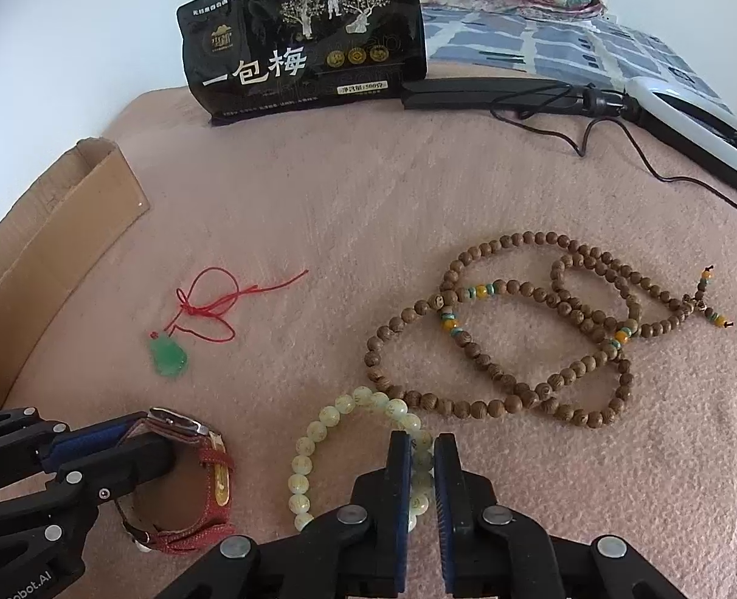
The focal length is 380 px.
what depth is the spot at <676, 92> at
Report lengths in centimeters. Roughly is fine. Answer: The camera is 31 centimeters from the spot at <676, 92>.
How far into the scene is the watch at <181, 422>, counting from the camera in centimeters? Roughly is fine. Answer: Estimated at 13 centimeters.
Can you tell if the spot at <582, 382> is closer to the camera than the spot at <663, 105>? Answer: yes
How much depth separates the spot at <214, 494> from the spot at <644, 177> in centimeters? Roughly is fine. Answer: Depth difference is 10 centimeters.
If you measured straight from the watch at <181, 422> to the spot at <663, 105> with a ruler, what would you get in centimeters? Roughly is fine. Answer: Roughly 44 centimeters.
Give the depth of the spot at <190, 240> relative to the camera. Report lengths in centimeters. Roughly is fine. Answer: Looks like 23 centimeters.
